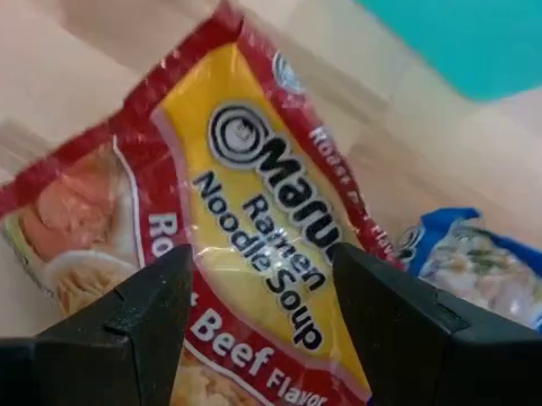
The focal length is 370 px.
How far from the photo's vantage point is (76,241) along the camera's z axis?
0.11 metres

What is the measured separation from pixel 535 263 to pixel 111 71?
18.3 centimetres

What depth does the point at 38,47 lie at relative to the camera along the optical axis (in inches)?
5.73

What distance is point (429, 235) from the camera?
0.14 m

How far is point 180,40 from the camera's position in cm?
15.8

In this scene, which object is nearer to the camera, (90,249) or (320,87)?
(90,249)

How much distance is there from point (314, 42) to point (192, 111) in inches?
3.22

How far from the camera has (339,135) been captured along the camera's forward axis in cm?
16.7

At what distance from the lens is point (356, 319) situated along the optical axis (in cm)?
9.6

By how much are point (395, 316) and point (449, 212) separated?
75mm

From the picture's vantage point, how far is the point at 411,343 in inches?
2.89

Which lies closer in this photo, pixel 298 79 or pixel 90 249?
pixel 90 249

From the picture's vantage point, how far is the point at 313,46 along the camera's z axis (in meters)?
0.17

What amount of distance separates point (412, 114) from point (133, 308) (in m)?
0.15

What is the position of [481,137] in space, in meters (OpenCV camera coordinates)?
(0.099, -0.031, 0.182)

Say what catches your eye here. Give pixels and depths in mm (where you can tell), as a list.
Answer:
- blue-edged packet [489, 271]: 133 mm
- dark red beef packet [206, 226]

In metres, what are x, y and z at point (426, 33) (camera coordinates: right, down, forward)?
(0.070, -0.077, 0.173)

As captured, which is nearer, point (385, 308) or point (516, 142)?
point (385, 308)
